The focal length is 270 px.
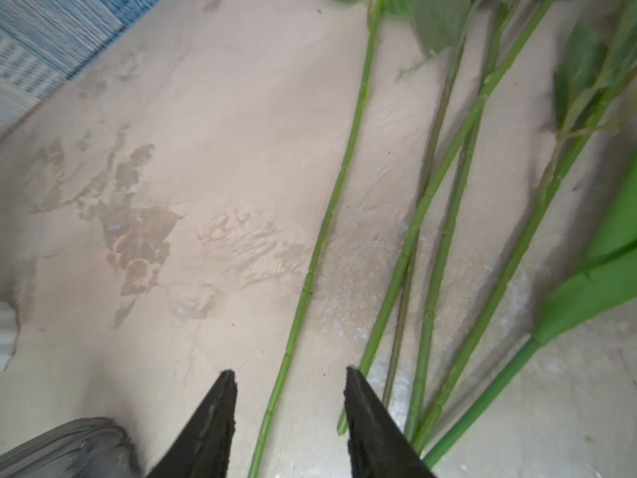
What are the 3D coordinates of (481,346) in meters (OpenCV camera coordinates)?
(0.084, 0.052, 0.150)

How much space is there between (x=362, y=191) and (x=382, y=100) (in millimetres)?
62

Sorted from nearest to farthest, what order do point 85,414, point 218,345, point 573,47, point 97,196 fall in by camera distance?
point 573,47 → point 218,345 → point 85,414 → point 97,196

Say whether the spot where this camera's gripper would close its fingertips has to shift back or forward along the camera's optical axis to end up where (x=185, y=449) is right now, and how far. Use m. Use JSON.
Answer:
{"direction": "back", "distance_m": 0.035}

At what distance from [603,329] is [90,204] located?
419 mm

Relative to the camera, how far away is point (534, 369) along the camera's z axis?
14.2 centimetres

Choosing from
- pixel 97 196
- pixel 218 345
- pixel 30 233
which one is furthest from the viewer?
pixel 30 233

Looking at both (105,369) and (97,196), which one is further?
(97,196)

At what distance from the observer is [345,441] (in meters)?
0.161

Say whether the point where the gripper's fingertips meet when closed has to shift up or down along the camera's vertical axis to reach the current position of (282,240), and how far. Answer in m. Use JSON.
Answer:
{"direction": "up", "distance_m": 0.048}

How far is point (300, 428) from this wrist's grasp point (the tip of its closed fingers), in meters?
0.097

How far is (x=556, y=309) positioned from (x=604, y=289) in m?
0.018

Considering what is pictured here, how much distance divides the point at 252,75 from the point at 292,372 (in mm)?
230

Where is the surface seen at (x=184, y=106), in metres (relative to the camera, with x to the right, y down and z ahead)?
(-0.135, -0.125, 0.255)

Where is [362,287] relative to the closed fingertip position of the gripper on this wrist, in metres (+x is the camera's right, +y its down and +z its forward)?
(0.038, -0.021, 0.079)

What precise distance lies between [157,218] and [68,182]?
0.175 m

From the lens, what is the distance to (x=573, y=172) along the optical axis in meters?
0.152

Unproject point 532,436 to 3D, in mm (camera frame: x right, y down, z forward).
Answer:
(99, 87, 138)

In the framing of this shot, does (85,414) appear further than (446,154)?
Yes

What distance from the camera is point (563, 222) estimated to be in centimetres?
14.9

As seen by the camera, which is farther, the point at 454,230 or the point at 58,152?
the point at 58,152

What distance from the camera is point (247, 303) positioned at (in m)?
0.196

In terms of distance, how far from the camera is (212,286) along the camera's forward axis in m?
0.208

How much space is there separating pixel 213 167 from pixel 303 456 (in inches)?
8.35

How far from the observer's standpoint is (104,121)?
0.297m

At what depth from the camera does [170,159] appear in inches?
9.81

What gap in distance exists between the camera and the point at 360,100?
0.190m
